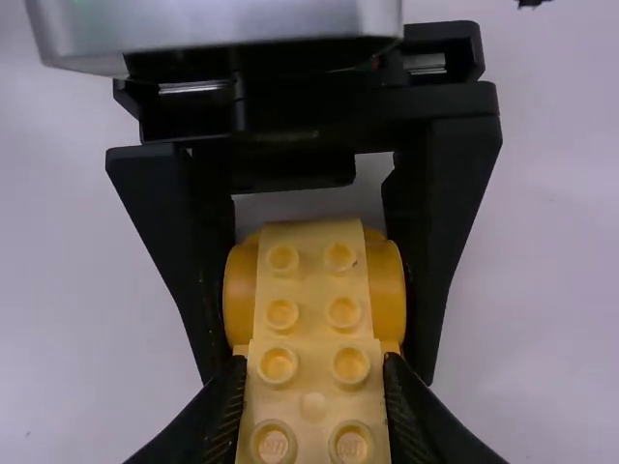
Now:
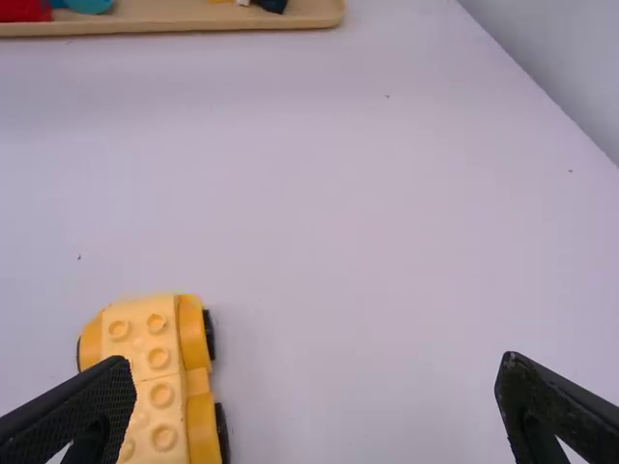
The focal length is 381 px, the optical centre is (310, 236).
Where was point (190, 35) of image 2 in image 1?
out of view
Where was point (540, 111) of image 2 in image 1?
out of view
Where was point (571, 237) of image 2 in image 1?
out of view
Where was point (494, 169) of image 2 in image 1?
out of view
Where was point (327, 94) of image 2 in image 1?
out of view
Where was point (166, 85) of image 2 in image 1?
out of view
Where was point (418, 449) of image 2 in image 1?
out of view
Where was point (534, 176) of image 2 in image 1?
out of view
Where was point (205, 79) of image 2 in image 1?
out of view
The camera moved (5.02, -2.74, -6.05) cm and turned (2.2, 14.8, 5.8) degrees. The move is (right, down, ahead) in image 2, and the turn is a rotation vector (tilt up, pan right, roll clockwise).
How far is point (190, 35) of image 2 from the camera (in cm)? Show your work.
In image 1: out of view, so can't triangulate
Depth by eye ≈ 37.7 cm
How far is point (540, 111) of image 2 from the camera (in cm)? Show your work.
In image 1: out of view, so can't triangulate
Depth by eye ≈ 37.5 cm
